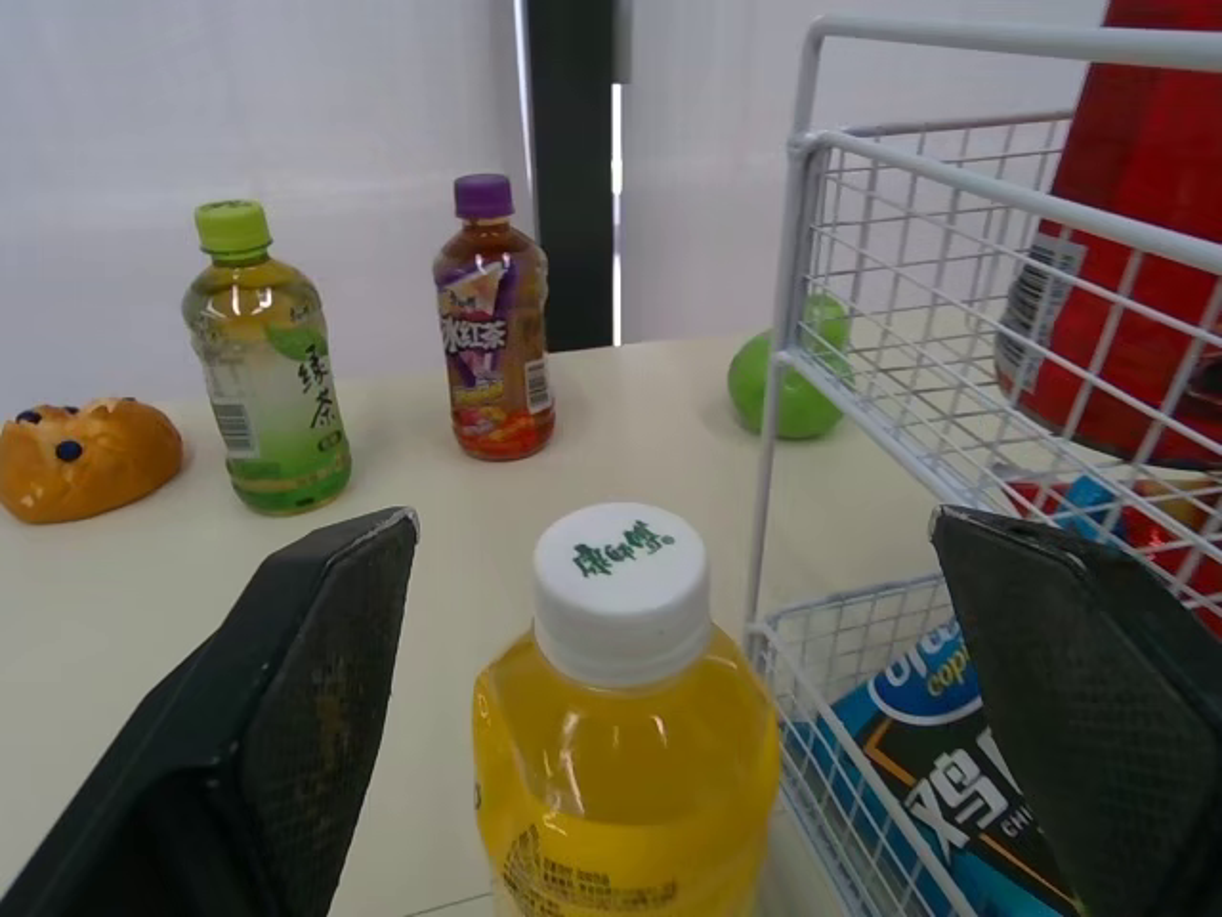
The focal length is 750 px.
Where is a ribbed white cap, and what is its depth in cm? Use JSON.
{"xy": [619, 568], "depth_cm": 12.2}
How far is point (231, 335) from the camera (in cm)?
35.4
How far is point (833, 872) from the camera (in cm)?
23.0
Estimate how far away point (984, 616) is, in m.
0.09
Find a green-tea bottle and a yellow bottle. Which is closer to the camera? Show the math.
Green-tea bottle: pixel (268, 363), depth ≈ 36.4 cm
Yellow bottle: pixel (623, 763), depth ≈ 12.6 cm
Depths: 12.6 < 36.4
Answer: yellow bottle
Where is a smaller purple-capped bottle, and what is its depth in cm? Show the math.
Location: (491, 325)
Edge pixels: (484, 174), (501, 462)
Apparent span = √((501 - 484)² + (462 - 174)²) = 289 px
True span ≈ 16.1 cm
Depth = focal length · true span / apparent span = 750 · 16.1 / 289 = 41.8 cm
